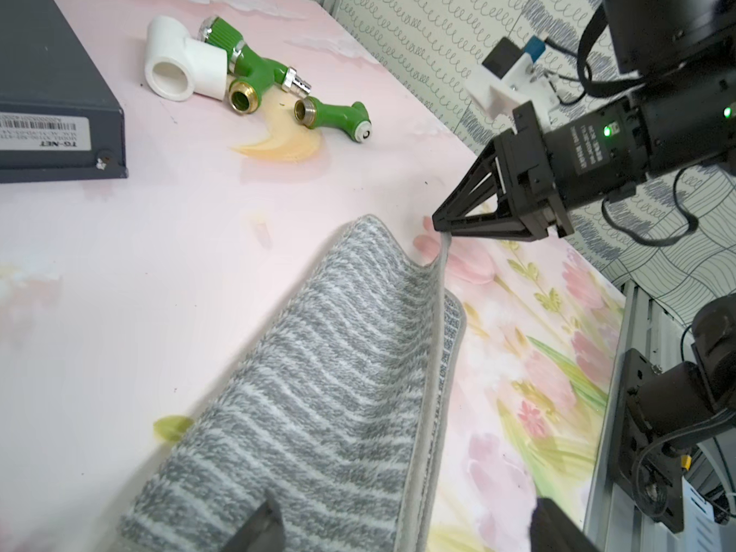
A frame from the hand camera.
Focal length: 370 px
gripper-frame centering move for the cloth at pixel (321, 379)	5.0 cm to the left and 3.8 cm down
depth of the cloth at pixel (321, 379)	21.0 cm
